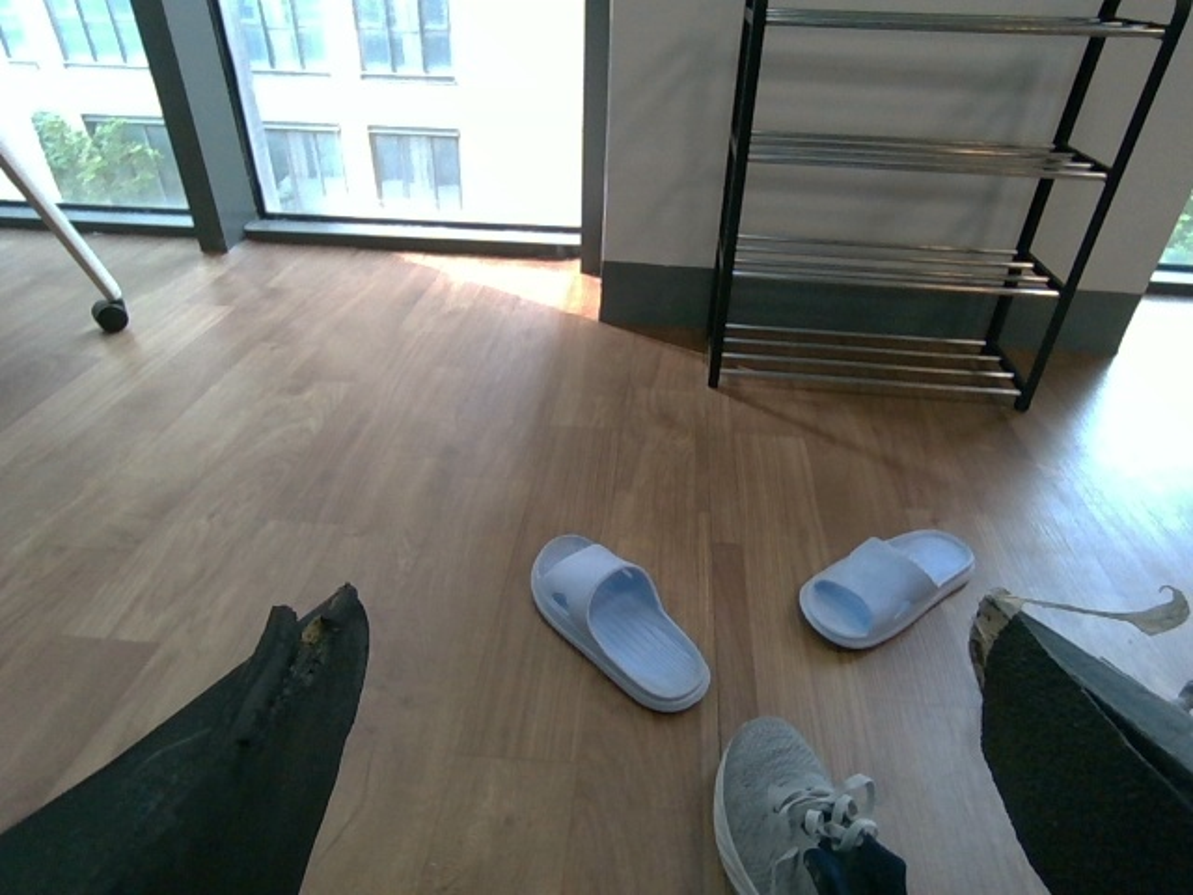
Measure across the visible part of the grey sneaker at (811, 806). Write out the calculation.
True span ≈ 11.0 cm
Edges: (714, 806), (871, 806)
Span in the image = 871 - 714 = 157 px
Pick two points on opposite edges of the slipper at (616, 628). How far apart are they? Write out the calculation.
True span ≈ 9.8 cm
Edges: (589, 660), (653, 587)
Span in the image = √((653 - 589)² + (660 - 587)²) = 97 px
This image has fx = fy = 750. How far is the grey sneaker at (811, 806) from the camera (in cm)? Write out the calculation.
Depth = focal length · true span / span in the image = 750 · 11.0 / 157 = 52.5 cm
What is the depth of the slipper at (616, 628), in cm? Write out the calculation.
Depth = focal length · true span / span in the image = 750 · 9.8 / 97 = 75.8 cm
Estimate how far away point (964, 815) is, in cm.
60.9
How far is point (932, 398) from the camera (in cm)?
116.4
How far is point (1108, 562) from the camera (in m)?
0.853
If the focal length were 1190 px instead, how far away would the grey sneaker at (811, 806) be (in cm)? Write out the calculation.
Depth = focal length · true span / span in the image = 1190 · 11.0 / 157 = 83.4 cm
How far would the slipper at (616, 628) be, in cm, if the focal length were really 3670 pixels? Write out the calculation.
Depth = focal length · true span / span in the image = 3670 · 9.8 / 97 = 370.8 cm
